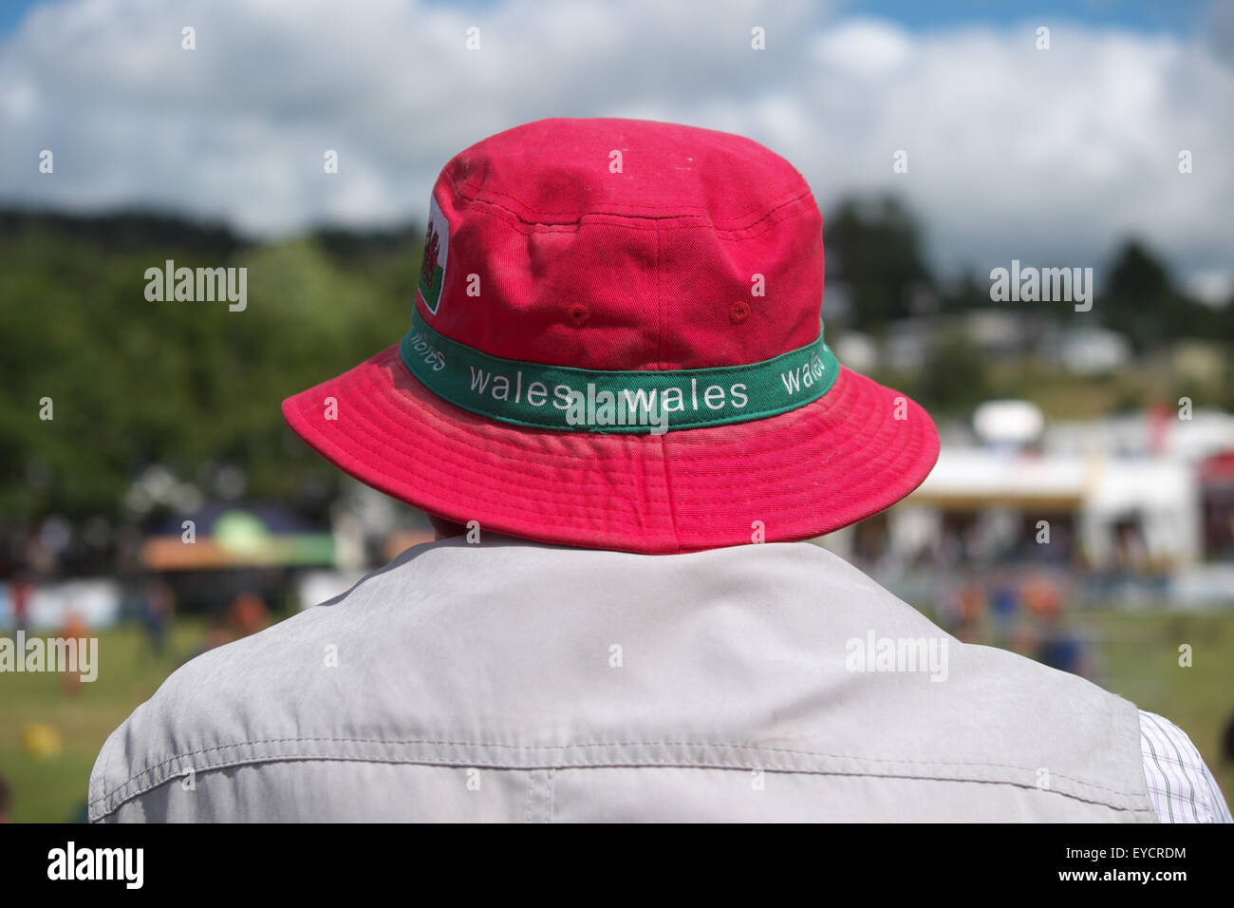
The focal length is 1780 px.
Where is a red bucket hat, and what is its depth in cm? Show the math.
Location: (624, 351)
Edge pixels: (288, 401), (929, 420)
Apparent size = √((929 − 288)² + (420 − 401)²) = 641 px
Physical size ≈ 30.7 cm
Depth = focal length × physical size ÷ apparent size = 1780 × 30.7 ÷ 641 = 85.3 cm
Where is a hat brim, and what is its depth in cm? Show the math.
Location: (624, 468)
Edge pixels: (292, 428), (920, 479)
Apparent size = √((920 − 292)² + (479 − 428)²) = 630 px
Physical size ≈ 30.2 cm
Depth = focal length × physical size ÷ apparent size = 1780 × 30.2 ÷ 630 = 85.3 cm
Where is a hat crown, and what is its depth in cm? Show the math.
Location: (628, 249)
Edge pixels: (432, 237), (821, 255)
Apparent size = √((821 − 432)² + (255 − 237)²) = 389 px
Physical size ≈ 18.5 cm
Depth = focal length × physical size ÷ apparent size = 1780 × 18.5 ÷ 389 = 84.7 cm
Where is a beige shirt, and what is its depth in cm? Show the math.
Location: (622, 706)
Edge pixels: (140, 706), (1133, 706)
Apparent size = 1133 − 140 = 993 px
Physical size ≈ 42.8 cm
Depth = focal length × physical size ÷ apparent size = 1780 × 42.8 ÷ 993 = 76.7 cm
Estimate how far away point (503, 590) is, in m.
0.78
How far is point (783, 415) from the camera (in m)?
0.87
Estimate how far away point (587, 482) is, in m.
0.83
